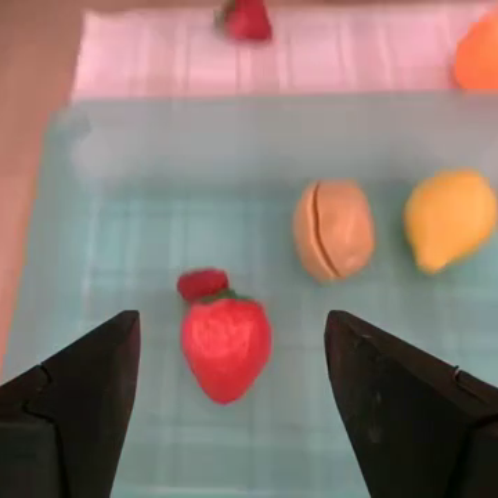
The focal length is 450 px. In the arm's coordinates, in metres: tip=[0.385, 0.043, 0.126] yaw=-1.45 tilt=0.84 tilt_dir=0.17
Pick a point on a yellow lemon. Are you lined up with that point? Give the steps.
Yellow lemon: at (450, 219)
Spot straight below the gripper: (230, 404)
Error right in the picture ≈ 0.111 m
Error up in the picture ≈ 0.083 m
Picture right, in the arm's axes = (cos(yaw), sin(yaw)) = (cos(-1.45), sin(-1.45)) = (0.121, -0.993)
Picture up, in the arm's axes = (-sin(yaw), cos(yaw)) = (0.993, 0.121)
Move = error right × picture right + error up × picture up = 0.111 × (0.121, -0.993) + 0.083 × (0.993, 0.121) = (0.096, -0.100) m
Target = tip + move = (0.385, 0.043) + (0.096, -0.100) = (0.481, -0.057) m
Distance to move = √(0.096² + (-0.100)²) = 0.139 m
Lined up (within 0.02 m)? 0.139 ≥ 0.02, so no
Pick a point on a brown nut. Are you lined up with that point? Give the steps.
Brown nut: at (334, 230)
Spot straight below the gripper: (230, 404)
Error right in the picture ≈ 0.053 m
Error up in the picture ≈ 0.079 m
Picture right, in the arm's axes = (cos(yaw), sin(yaw)) = (cos(-1.45), sin(-1.45)) = (0.121, -0.993)
Picture up, in the arm's axes = (-sin(yaw), cos(yaw)) = (0.993, 0.121)
Move = error right × picture right + error up × picture up = 0.053 × (0.121, -0.993) + 0.079 × (0.993, 0.121) = (0.085, -0.043) m
Target = tip + move = (0.385, 0.043) + (0.085, -0.043) = (0.470, 0.000) m
Distance to move = √(0.085² + (-0.043)²) = 0.095 m
Lined up (within 0.02 m)? 0.095 ≥ 0.02, so no
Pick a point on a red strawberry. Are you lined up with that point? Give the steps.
Red strawberry: at (224, 345)
Spot straight below the gripper: (230, 404)
Error right in the picture ≈ -0.003 m
Error up in the picture ≈ 0.020 m
Picture right, in the arm's axes = (cos(yaw), sin(yaw)) = (cos(-1.45), sin(-1.45)) = (0.121, -0.993)
Picture up, in the arm's axes = (-sin(yaw), cos(yaw)) = (0.993, 0.121)
Move = error right × picture right + error up × picture up = -0.003 × (0.121, -0.993) + 0.020 × (0.993, 0.121) = (0.019, 0.005) m
Target = tip + move = (0.385, 0.043) + (0.019, 0.005) = (0.404, 0.048) m
Distance to move = √(0.019² + 0.005²) = 0.01965 m
Lined up (within 0.02 m)? 0.01965 < 0.02, so yes
